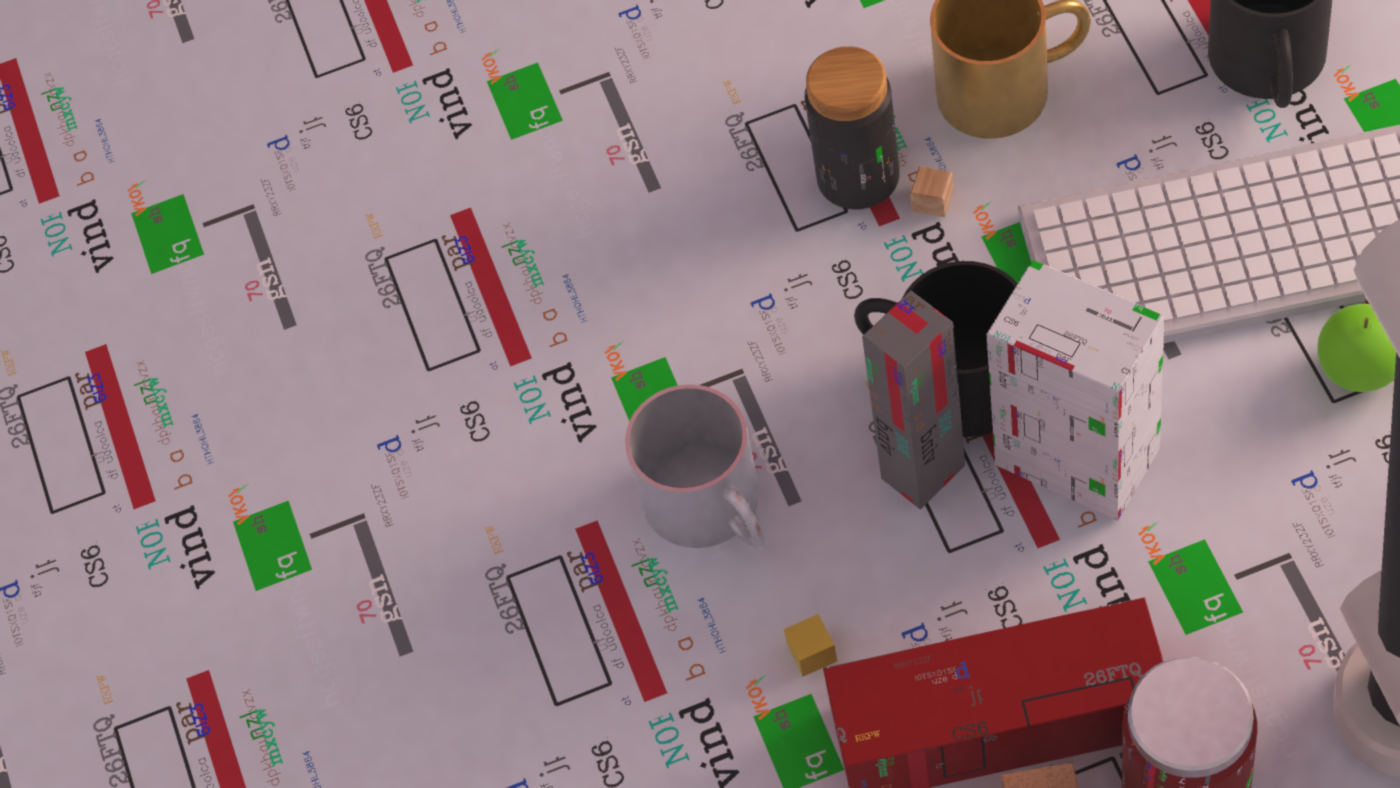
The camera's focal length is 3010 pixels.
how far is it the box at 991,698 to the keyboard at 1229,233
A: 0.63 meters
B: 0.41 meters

B

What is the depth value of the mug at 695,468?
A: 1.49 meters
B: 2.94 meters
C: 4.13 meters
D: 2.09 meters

D

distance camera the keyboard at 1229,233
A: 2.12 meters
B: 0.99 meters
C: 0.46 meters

A

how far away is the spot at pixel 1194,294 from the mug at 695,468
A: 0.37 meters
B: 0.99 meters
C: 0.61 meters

A

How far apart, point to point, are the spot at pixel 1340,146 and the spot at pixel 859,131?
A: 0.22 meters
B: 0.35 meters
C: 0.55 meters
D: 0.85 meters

B

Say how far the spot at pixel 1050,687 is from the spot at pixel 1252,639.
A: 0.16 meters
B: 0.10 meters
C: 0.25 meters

A

